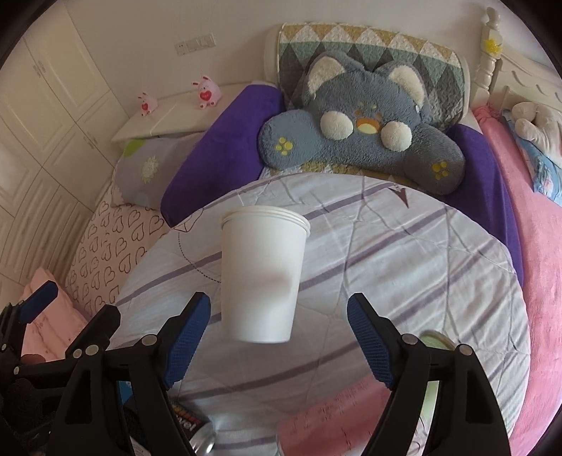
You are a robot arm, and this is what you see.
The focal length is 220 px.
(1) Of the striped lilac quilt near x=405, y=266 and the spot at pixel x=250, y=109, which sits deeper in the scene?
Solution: spot at pixel x=250, y=109
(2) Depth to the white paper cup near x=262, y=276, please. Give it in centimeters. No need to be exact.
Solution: 14
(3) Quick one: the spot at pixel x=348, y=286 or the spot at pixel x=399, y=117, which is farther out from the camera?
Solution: spot at pixel x=399, y=117
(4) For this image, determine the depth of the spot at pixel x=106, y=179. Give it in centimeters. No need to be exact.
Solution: 130
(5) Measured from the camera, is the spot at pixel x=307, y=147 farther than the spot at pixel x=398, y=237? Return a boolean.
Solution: True
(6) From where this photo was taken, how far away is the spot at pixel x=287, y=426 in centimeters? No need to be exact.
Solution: 10
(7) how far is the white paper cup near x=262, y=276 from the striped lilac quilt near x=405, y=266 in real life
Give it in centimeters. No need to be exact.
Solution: 13
